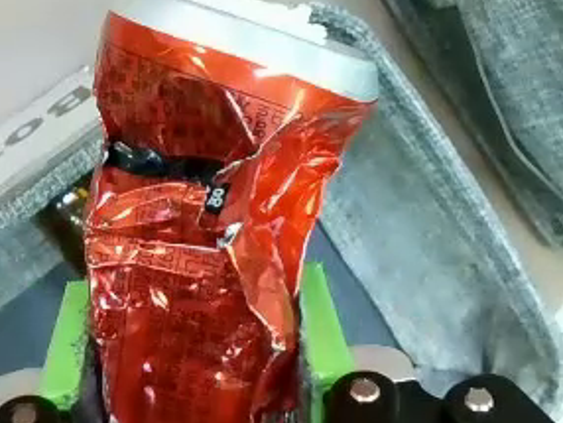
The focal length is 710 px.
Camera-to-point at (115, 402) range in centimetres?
12.9
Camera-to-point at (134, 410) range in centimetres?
13.0
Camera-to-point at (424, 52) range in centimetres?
36.1
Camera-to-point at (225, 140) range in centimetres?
12.4
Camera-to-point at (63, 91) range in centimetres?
28.1
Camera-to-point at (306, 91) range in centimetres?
12.2
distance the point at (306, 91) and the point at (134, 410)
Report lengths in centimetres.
6.7
